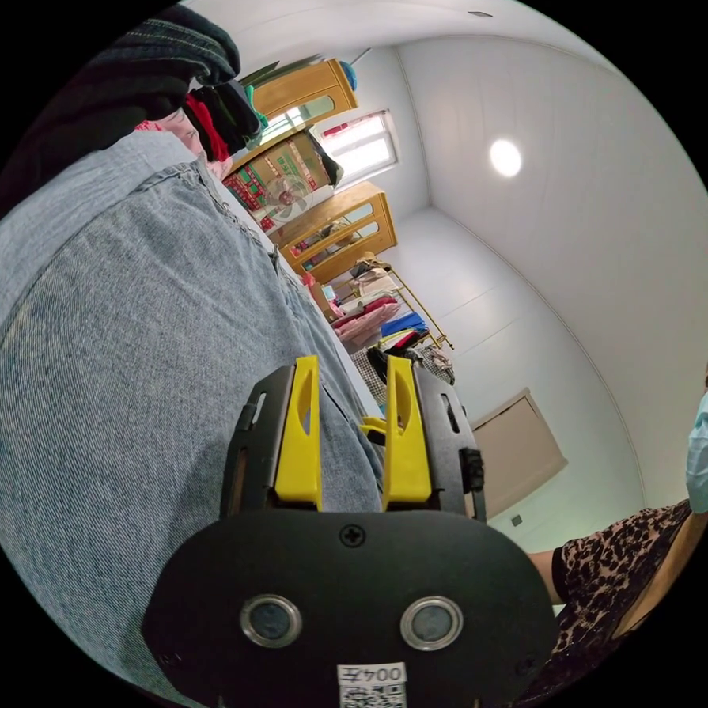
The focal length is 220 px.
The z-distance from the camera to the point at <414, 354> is 2.10 m.
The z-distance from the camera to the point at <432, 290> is 2.91 m.
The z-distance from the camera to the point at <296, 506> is 0.06 m.
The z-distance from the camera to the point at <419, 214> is 3.60 m.
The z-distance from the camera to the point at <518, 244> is 2.35 m.
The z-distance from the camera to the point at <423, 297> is 2.91 m.
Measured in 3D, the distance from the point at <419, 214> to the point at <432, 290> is 1.84 m.
